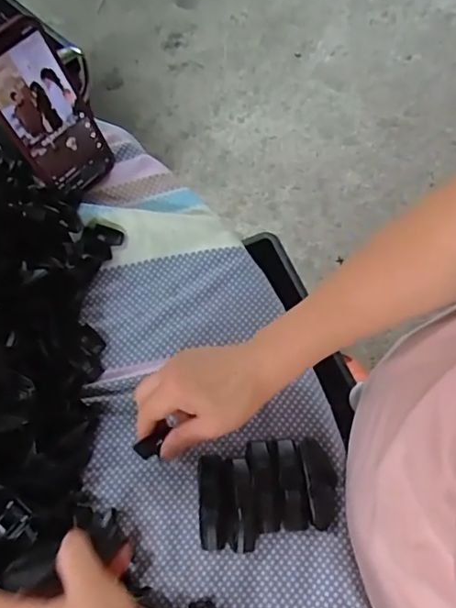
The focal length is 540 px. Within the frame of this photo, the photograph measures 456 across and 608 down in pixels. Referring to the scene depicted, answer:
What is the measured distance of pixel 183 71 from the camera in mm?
1770

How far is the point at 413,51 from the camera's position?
5.787 ft

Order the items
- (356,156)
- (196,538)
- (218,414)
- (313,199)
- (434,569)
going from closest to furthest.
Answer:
(434,569), (218,414), (196,538), (313,199), (356,156)

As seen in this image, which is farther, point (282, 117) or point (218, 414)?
point (282, 117)

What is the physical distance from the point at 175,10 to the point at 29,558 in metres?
1.995

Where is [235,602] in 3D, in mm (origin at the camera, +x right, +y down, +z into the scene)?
(6, 236, 416)

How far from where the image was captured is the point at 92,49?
1.789 m

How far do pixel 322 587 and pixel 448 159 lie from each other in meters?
1.413

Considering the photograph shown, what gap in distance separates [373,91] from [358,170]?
36.7cm

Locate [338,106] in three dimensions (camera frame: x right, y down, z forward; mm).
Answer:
(336, -601, 1672)

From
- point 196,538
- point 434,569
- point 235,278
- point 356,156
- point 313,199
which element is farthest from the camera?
point 356,156

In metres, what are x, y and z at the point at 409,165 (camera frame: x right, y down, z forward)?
(0.515, -0.392, 1.548)

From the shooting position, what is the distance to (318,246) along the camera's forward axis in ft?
4.793

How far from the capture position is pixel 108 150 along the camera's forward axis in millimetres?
573

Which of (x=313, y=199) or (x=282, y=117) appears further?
(x=282, y=117)

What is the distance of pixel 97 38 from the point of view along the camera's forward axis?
1.818 meters

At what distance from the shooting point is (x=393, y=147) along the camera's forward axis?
1542 millimetres

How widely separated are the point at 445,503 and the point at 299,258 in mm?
1171

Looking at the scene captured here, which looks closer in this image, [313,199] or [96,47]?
[313,199]

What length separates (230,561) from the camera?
0.426 meters

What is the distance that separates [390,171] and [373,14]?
0.619 m

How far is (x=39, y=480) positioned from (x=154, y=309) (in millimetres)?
183

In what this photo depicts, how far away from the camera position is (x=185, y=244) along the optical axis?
541mm
